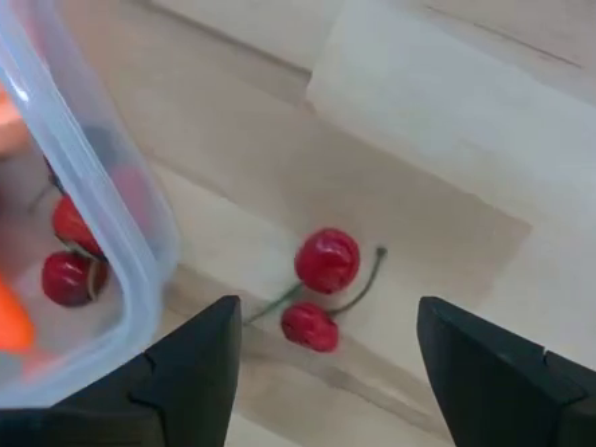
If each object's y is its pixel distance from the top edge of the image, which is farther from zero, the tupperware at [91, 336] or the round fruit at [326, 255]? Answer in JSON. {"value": "the tupperware"}
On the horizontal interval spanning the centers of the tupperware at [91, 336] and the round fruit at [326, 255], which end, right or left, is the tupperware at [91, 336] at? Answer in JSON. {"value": "left"}
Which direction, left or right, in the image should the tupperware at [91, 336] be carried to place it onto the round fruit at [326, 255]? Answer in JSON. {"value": "right"}
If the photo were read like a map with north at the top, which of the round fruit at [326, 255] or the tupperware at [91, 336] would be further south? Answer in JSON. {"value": "the tupperware"}
